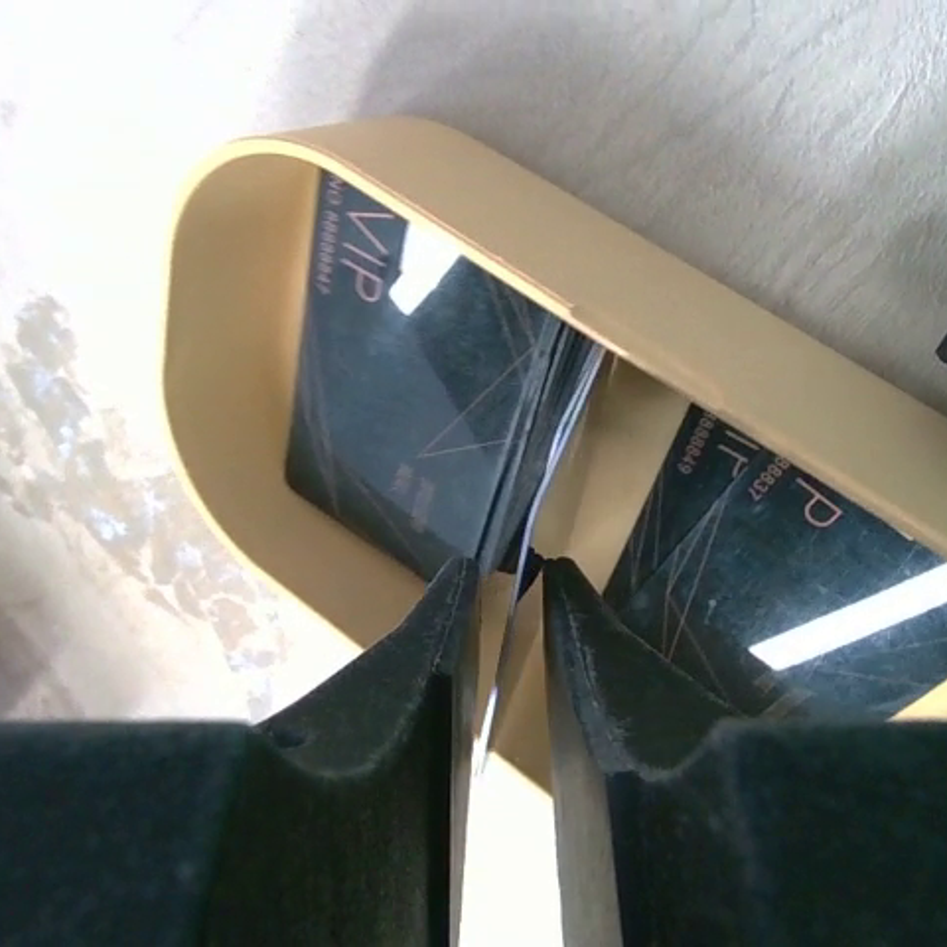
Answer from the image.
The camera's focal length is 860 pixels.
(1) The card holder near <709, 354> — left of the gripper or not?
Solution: Nope.
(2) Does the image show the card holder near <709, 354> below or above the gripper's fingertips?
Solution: Above.
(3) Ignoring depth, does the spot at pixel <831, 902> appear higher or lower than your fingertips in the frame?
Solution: Lower.
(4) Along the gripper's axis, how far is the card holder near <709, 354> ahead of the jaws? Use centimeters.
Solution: 1.1 cm.
